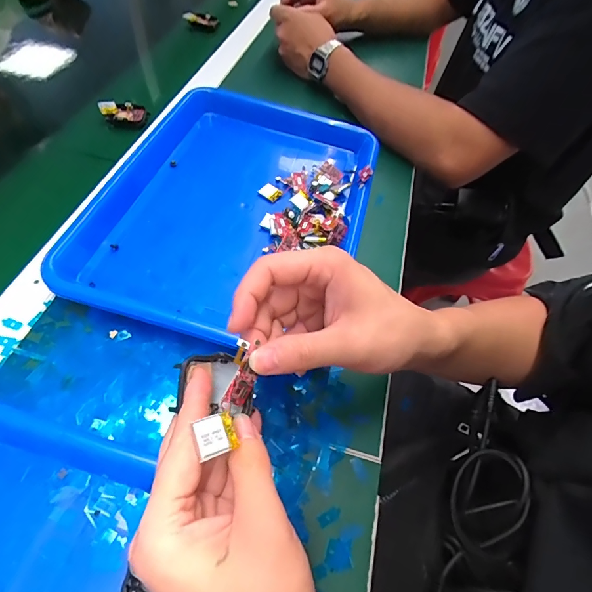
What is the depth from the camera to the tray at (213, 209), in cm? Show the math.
Edge pixels: (108, 181), (355, 252)
Actual size parallel to the image plane ≈ 27.1 cm
Apparent size = √((355 - 108)² + (252 - 181)²) = 257 px
Focal length ≈ 370 px
Depth = focal length × actual size / apparent size = 370 × 27.1 / 257 = 39.0 cm
